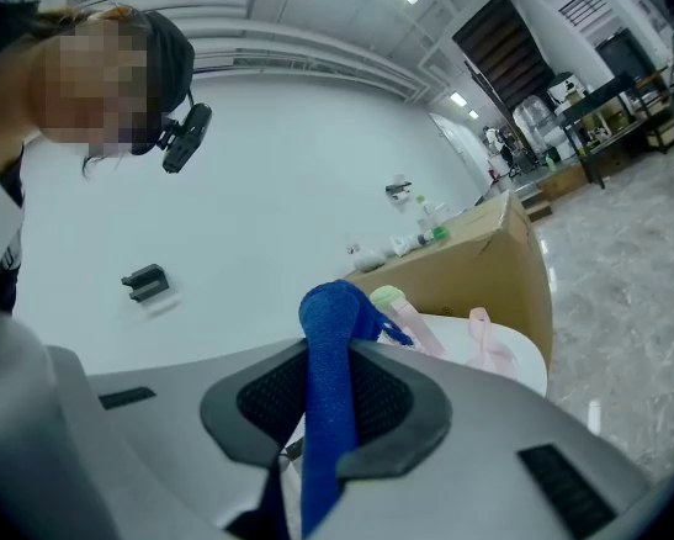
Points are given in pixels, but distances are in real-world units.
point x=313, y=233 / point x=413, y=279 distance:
65.1 cm
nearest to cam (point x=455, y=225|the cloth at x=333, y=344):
The cloth at x=333, y=344
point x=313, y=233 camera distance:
105.7 cm
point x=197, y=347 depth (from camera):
67.5 cm
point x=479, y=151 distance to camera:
384.8 cm
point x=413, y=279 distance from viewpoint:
59.5 cm
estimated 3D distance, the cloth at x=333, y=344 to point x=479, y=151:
643.0 cm
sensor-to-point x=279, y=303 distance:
88.7 cm
